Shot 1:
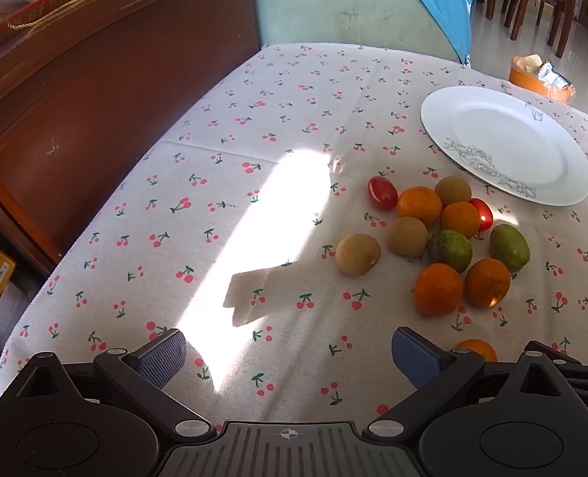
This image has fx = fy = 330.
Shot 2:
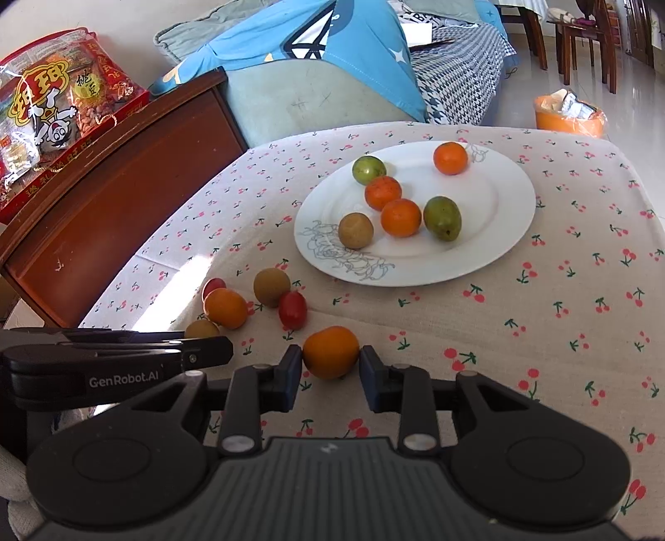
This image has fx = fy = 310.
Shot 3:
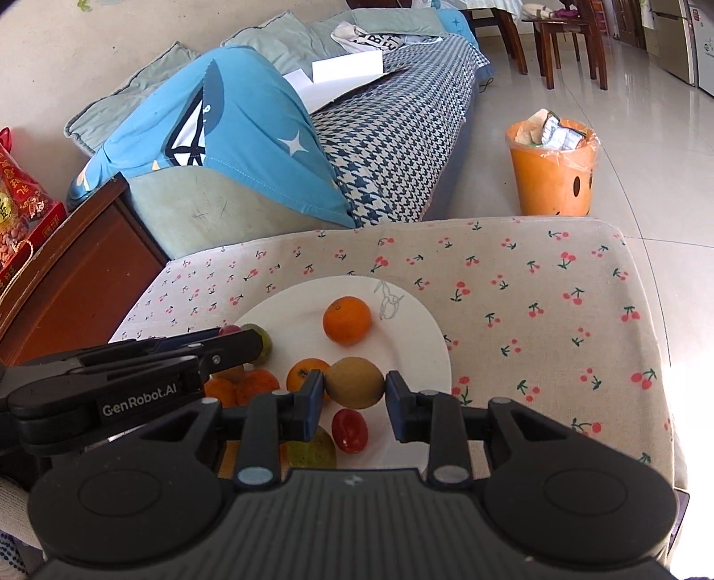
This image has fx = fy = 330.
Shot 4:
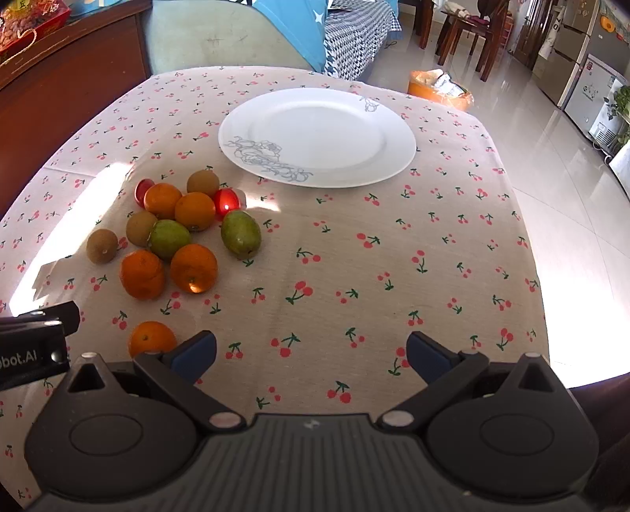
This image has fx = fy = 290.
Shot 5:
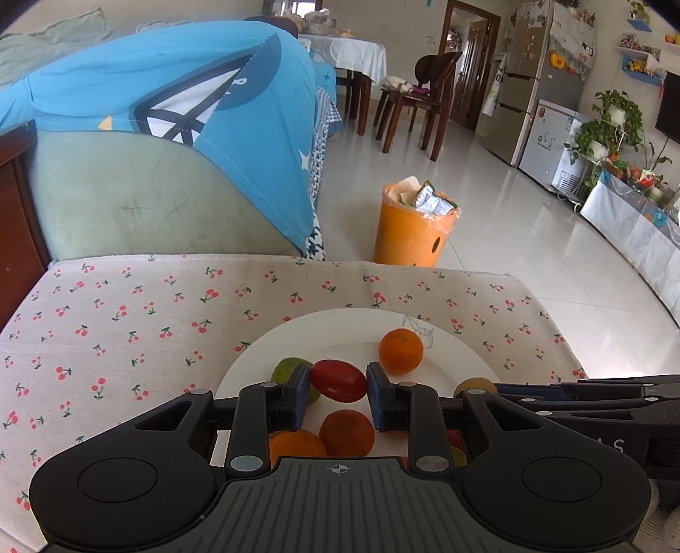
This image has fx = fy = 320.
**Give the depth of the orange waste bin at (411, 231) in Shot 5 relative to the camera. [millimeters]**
roughly 700 millimetres

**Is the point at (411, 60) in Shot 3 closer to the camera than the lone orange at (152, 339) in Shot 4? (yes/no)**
no

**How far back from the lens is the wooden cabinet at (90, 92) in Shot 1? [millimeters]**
roughly 235 millimetres

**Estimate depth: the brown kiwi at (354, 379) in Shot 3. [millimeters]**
roughly 135 millimetres

